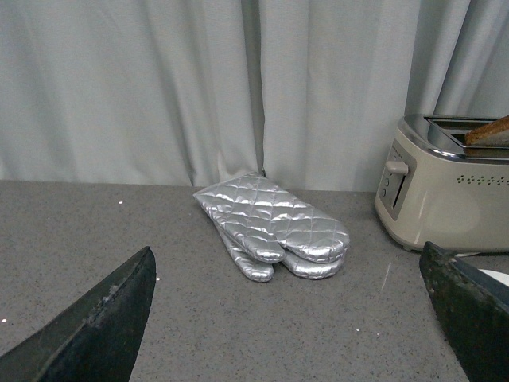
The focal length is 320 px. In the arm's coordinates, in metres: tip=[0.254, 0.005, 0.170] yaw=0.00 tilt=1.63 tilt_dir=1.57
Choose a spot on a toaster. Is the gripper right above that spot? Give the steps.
Toaster: pixel (442, 192)
Where the gripper would land: below the image
Offset right in the image ≈ 0.265 m
Offset up in the image ≈ 0.321 m
Image right, in the arm's axes = (cos(yaw), sin(yaw)) = (cos(0.00), sin(0.00)) = (1.000, 0.000)
Image up, in the arm's axes = (-sin(yaw), cos(yaw)) = (0.000, 1.000)
Move = offset right × image right + offset up × image up = 0.265 × (1.000, 0.000) + 0.321 × (0.000, 1.000) = (0.265, 0.321) m
Goal = tip + move = (0.254, 0.005) + (0.265, 0.321) = (0.519, 0.326) m
Distance to move = √(0.265² + 0.321²) = 0.416 m
Lined up (within 0.02 m)? 0.416 ≥ 0.02, so no
